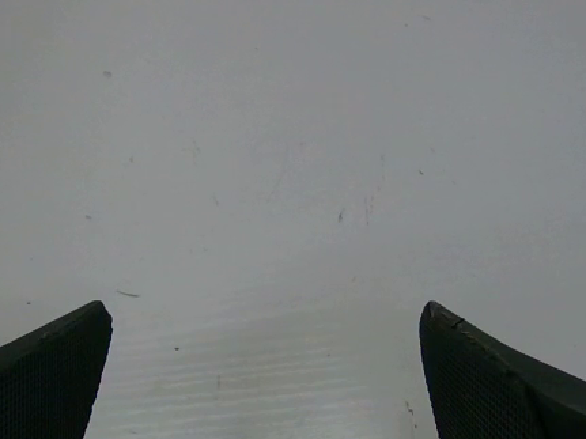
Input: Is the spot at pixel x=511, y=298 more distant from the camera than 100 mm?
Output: yes
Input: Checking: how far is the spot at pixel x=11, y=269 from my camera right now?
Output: 278 mm
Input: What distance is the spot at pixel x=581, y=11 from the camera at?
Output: 335 mm
